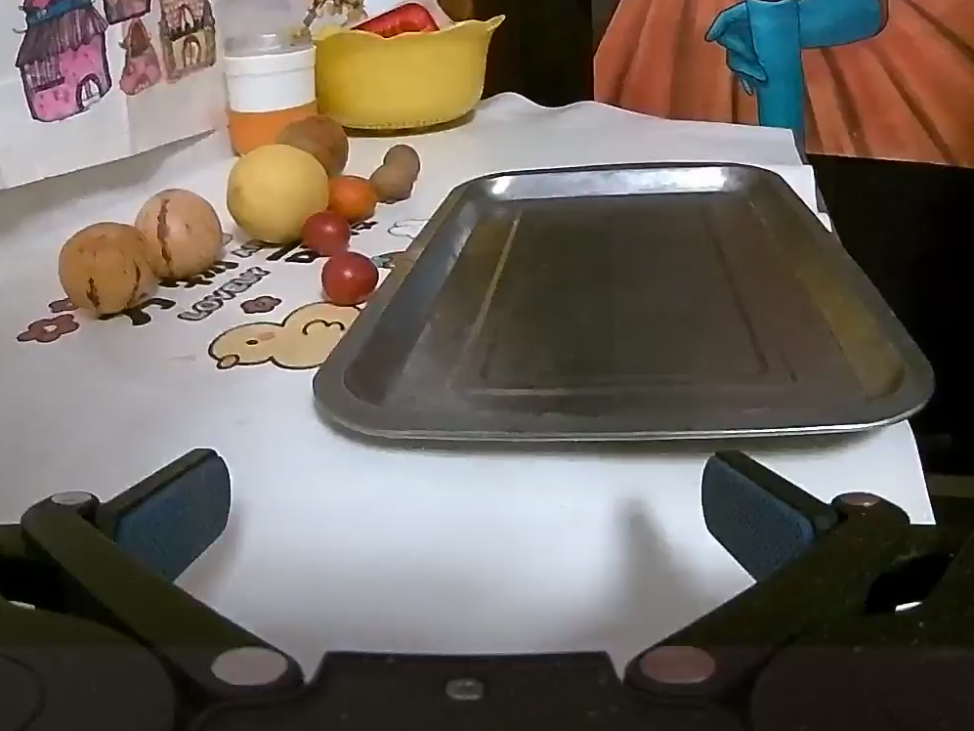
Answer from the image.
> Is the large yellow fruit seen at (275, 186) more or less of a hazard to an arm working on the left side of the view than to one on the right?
More.
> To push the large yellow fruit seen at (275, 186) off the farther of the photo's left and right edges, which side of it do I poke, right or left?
Left.
